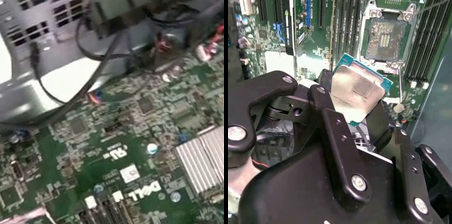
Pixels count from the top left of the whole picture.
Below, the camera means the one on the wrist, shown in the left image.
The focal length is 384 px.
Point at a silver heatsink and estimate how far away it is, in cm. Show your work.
Location: (210, 159)
Edge pixels: (199, 135), (221, 183)
Span in pixels = √((221 − 199)² + (183 − 135)²) = 53 px
Real span ≈ 4.2 cm
Distance = focal length × real span / span in pixels = 384 × 4.2 / 53 = 30.4 cm
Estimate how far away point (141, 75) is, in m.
0.318
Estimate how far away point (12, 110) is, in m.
0.329
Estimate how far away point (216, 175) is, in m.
0.306
